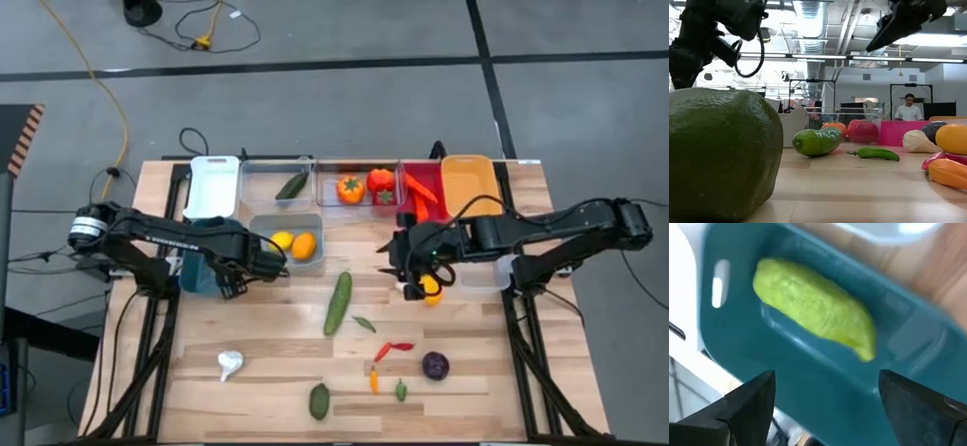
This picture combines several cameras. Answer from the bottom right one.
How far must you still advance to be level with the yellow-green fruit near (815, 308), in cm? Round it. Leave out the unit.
7
